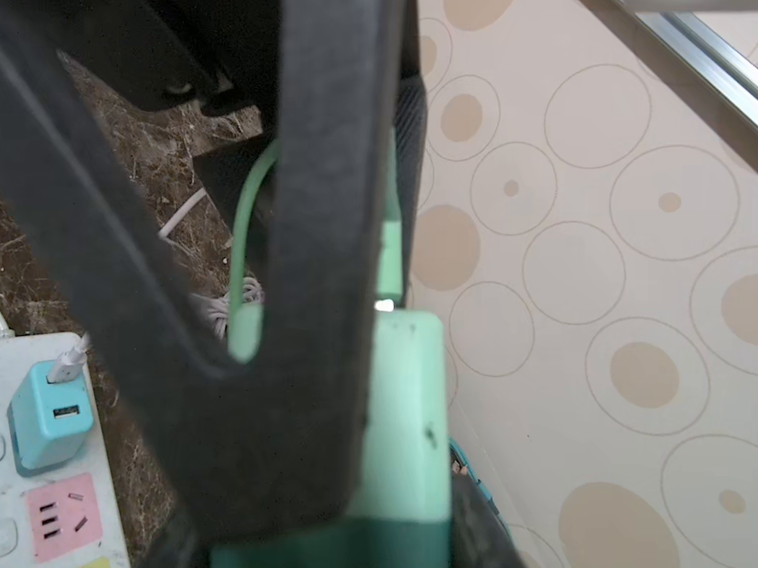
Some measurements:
Find the depth of the power strip. (Unit: inches) Reply in plain English.
10 inches or so.
Does the teal plug at (49, 408) measure less than 4.1 inches from side to side?
Yes.
Camera-to-teal plug at (49, 408) range, in inches? Reply in plain English.
Its depth is about 10 inches.
